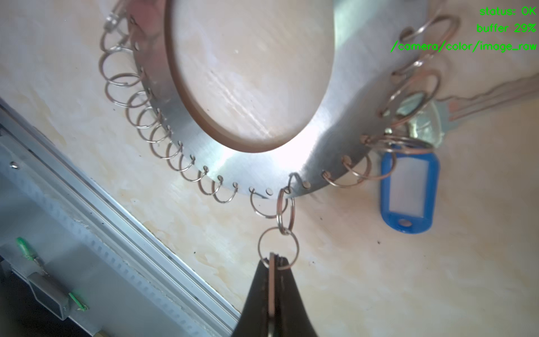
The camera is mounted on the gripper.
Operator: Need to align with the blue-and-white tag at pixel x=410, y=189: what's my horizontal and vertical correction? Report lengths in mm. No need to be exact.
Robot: 70 mm to the right and 33 mm up, roughly.
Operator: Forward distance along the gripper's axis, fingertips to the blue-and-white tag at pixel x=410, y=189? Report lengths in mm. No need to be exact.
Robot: 15 mm along the approach axis.
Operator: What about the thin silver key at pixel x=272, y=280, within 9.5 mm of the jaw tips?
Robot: no
